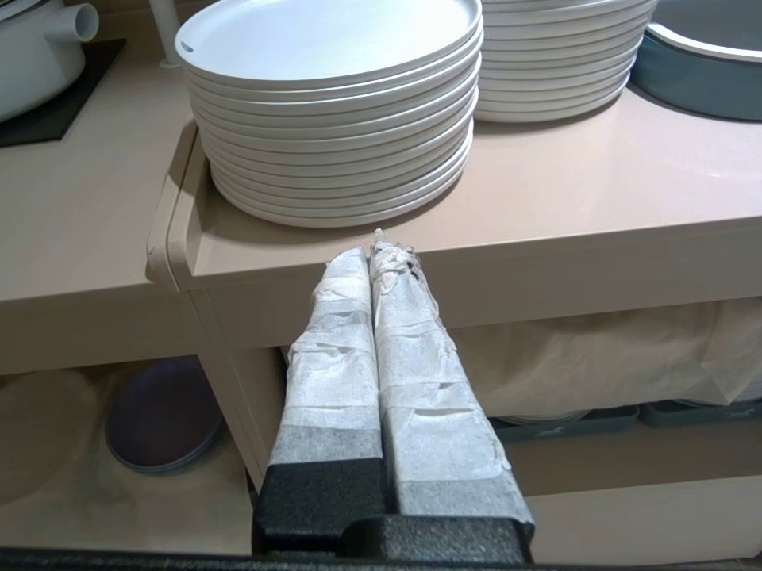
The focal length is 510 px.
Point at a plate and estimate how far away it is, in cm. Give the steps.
Pixel: (283, 44)
Opposite edges: (176, 44), (461, 44)
Apparent span = 461 - 176 = 285 px
Physical span ≈ 20.9 cm
Depth = focal length * physical span / apparent span = 510 * 20.9 / 285 = 37.4 cm
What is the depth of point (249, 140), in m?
0.355
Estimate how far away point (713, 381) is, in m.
0.679
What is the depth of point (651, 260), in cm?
39.4
